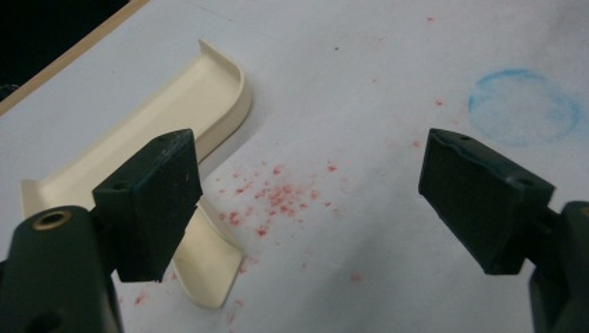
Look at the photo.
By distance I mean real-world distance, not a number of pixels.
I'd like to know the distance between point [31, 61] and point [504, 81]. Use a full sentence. A string stretched from point [31, 61] to point [504, 81] would measure 1.89 m.
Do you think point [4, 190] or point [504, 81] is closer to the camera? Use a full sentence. Between point [4, 190] and point [504, 81], the lens is nearest to point [504, 81].
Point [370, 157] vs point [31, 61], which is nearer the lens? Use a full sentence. Weighing point [370, 157] against point [31, 61] for camera distance, the nearer is point [370, 157].
